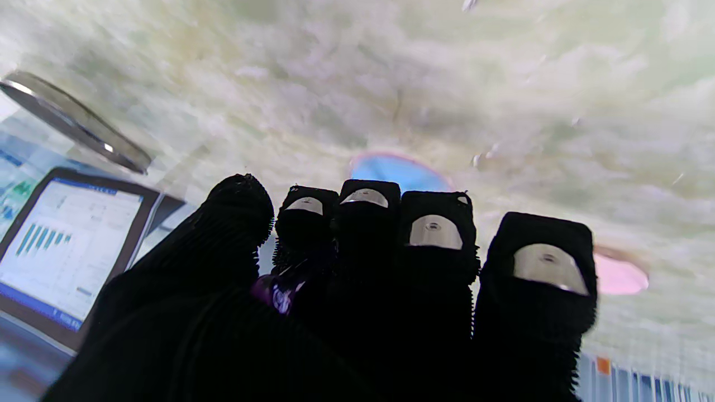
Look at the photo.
Work out how far the blue filter paper disc near (399, 170) is from the camera's viewpoint.
1) 0.22 m
2) 0.43 m
Answer:
1
Order the spot at (274, 52) and the pink disc near (618, 276) by distance to the camera: which is closest?
1) the pink disc near (618, 276)
2) the spot at (274, 52)
Answer:
2
please estimate depth for the spot at (204, 41)
1) 0.27 m
2) 0.18 m
3) 0.09 m
4) 0.13 m
Answer:
2
What's the front-to-back distance from the spot at (112, 126) to the spot at (66, 176), relative to the camera?
1) 0.30 m
2) 0.44 m
Answer:
2
When you look at this photo, can you tell me which of the two, the spot at (377, 78) or the spot at (576, 111), is positioned farther away from the camera that took it?
1) the spot at (377, 78)
2) the spot at (576, 111)
Answer:
1
What's the z-distance of the spot at (527, 55) from the camera?
1) 0.22 m
2) 0.12 m
Answer:
2
From the blue filter paper disc near (399, 170), how far is the pink disc near (618, 276)?
1) 0.09 m
2) 0.02 m
3) 0.04 m
4) 0.19 m
Answer:
4
